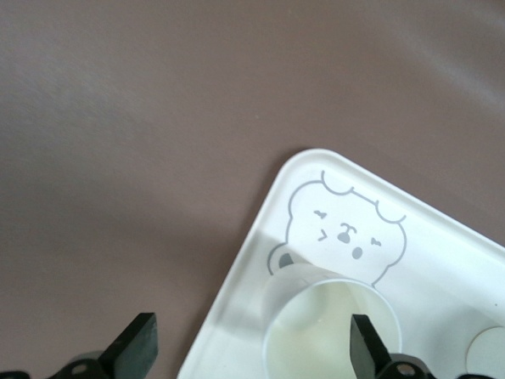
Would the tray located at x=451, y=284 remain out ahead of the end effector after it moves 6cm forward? Yes.
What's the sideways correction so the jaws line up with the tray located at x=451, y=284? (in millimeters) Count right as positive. +155
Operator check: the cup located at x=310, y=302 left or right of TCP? right
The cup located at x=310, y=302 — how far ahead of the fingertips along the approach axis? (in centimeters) 7.3
